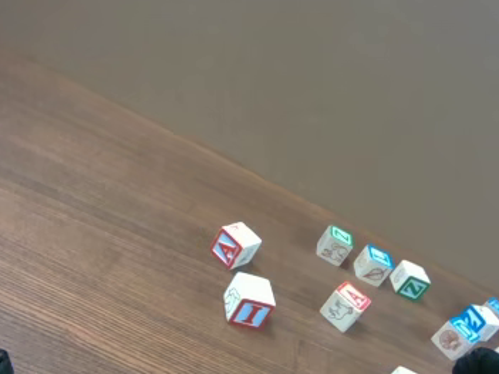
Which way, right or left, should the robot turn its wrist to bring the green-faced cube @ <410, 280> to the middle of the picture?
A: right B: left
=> A
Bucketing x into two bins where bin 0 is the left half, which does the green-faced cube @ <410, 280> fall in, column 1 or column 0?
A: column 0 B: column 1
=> B
